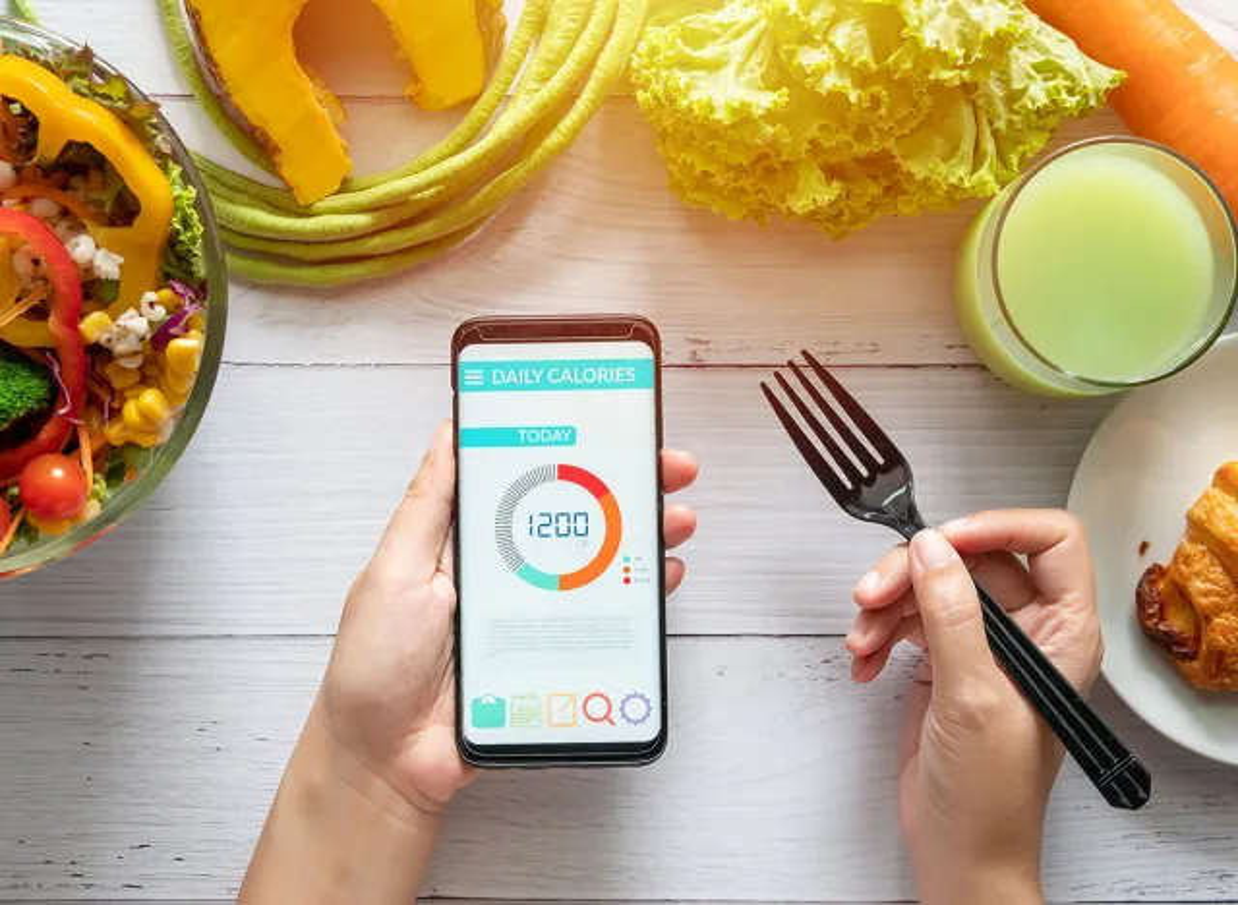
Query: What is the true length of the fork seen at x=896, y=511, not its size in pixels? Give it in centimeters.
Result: 17.7 cm.
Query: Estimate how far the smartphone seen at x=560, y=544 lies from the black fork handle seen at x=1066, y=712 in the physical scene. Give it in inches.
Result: 6.6 in.
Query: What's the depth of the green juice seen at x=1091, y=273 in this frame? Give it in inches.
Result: 22.6 in.
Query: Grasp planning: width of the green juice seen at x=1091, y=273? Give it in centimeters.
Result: 7.9 cm.
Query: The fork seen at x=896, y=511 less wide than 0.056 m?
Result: Yes.
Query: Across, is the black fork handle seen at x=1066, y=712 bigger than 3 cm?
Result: No.
